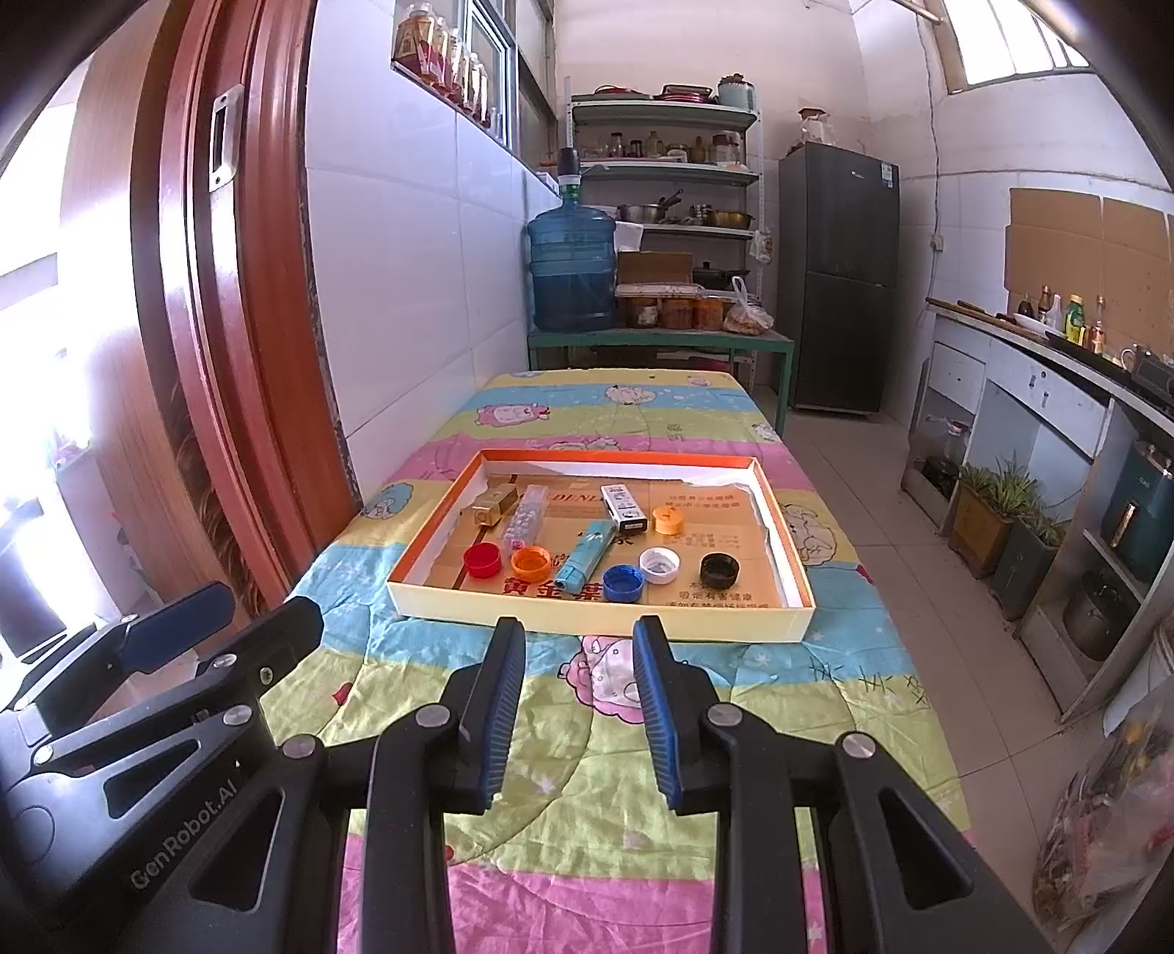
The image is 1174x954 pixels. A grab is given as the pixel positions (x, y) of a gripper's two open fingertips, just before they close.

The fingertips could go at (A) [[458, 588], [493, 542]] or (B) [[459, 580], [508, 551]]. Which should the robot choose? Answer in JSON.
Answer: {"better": "A", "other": "blocked"}

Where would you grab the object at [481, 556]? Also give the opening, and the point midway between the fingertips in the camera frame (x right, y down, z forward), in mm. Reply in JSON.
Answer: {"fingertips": [[472, 542], [488, 594]], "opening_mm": 73, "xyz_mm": [-84, 44, 360]}

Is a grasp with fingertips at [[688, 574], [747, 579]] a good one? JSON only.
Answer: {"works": true}

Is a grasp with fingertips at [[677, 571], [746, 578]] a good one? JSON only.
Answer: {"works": false, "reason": "blocked"}

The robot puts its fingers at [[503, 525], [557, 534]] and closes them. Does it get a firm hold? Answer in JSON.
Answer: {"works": true}

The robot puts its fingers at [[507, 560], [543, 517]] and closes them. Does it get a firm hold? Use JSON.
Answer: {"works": false, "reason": "finger_hits_object"}

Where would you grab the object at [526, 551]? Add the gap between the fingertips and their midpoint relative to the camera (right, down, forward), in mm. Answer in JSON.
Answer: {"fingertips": [[498, 539], [554, 536]], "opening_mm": 49, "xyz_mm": [-49, 22, 388]}

